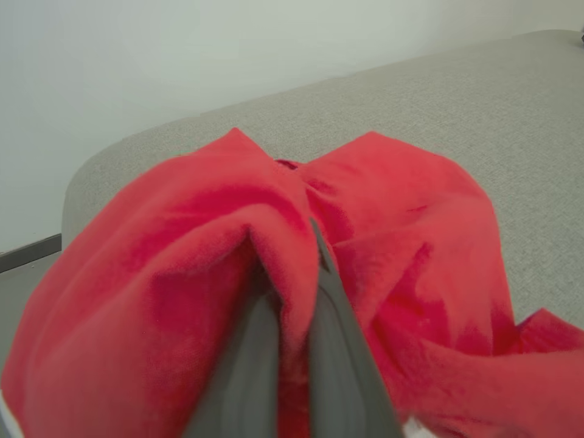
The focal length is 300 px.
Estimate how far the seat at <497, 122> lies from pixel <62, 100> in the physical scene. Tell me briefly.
The vector from pixel <62, 100> to the seat at <497, 122> has a length of 66.1 centimeters.
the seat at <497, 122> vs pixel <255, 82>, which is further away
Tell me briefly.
Of the two, the seat at <497, 122> and pixel <255, 82>, the farther is pixel <255, 82>.
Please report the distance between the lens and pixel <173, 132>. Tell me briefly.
The estimated depth of pixel <173, 132> from the camera is 38.4 centimeters.
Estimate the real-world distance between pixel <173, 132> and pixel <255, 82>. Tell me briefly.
The 3D distance between pixel <173, 132> and pixel <255, 82> comes to 33.7 centimeters.
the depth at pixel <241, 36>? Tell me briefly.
The camera is separated from pixel <241, 36> by 58.8 centimeters.
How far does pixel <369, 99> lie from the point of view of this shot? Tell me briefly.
Relative to the camera, pixel <369, 99> sits at a depth of 38.0 centimeters.
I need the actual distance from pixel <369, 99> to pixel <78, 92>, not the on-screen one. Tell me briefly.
Pixel <369, 99> and pixel <78, 92> sit about 49.3 centimeters from each other.
